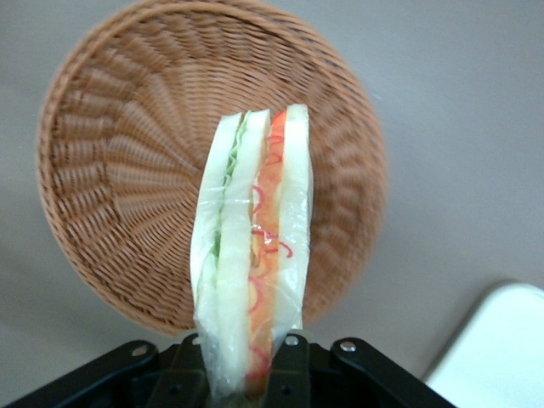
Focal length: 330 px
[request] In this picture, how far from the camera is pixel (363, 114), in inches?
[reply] 9.4
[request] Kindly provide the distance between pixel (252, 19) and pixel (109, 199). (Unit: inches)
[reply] 8.4
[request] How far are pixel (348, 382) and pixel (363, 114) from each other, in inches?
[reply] 7.4
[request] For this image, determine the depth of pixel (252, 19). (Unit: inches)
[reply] 9.1
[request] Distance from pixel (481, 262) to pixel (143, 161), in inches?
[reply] 13.5
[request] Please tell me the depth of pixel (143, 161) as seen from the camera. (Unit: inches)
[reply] 12.3
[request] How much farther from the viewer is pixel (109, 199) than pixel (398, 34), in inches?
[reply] 1.8
